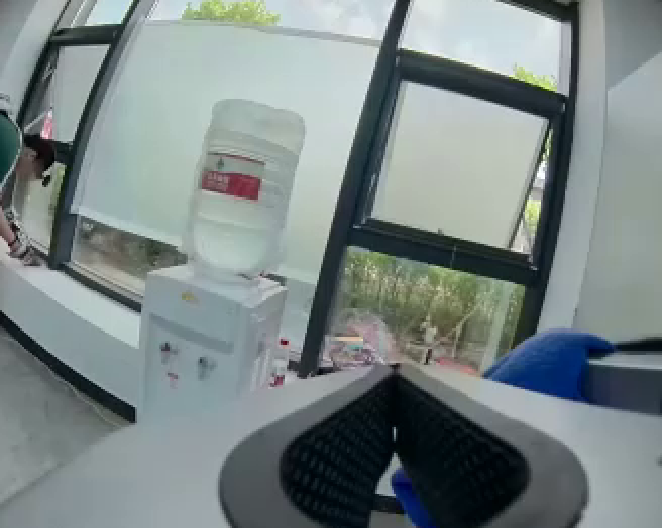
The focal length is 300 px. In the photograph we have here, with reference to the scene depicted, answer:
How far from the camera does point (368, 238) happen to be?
1.278 m

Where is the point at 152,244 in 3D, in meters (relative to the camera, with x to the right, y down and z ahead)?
(-0.982, -0.083, 1.622)

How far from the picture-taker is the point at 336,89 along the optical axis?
52.58 inches

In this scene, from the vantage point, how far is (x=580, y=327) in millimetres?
844

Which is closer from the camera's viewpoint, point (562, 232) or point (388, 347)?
point (562, 232)

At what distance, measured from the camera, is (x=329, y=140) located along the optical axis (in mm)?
1366

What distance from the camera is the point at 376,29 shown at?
1.266 meters

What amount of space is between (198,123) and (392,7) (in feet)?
3.935

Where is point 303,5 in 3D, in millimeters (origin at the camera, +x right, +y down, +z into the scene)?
(-216, -1394, 1333)

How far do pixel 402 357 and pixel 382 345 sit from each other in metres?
0.127

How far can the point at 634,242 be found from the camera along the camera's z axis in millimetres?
627

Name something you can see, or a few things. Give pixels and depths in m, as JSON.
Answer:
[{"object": "dispenser", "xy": [204, 341], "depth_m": 0.741}]

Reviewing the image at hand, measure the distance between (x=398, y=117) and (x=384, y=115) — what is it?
14.2 centimetres

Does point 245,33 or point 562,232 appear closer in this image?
point 562,232

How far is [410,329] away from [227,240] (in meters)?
1.067

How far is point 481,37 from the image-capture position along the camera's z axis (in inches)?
46.01

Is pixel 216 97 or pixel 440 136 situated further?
pixel 216 97

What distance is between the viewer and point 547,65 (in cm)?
112.1
